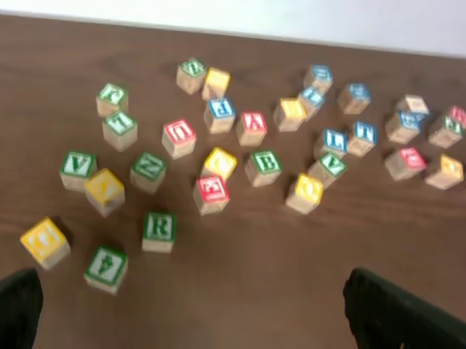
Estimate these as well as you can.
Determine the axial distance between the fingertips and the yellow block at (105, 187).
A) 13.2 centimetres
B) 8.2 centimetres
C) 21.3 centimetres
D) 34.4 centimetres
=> C
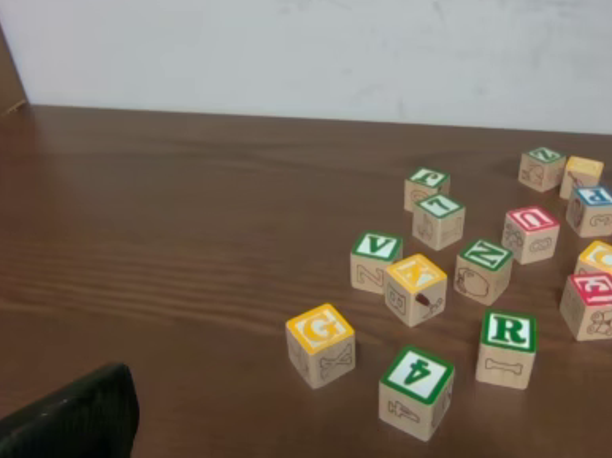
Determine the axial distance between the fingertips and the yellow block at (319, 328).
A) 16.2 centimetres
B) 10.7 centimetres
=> A
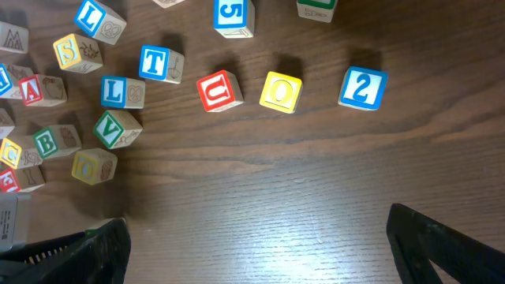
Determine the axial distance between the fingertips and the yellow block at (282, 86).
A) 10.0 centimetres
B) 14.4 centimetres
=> B
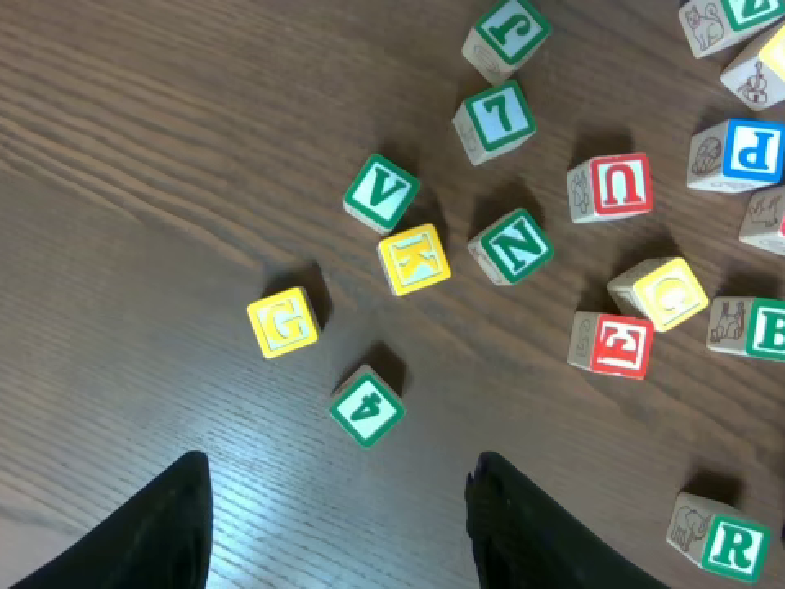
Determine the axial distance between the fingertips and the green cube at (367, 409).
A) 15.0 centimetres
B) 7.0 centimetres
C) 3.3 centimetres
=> A
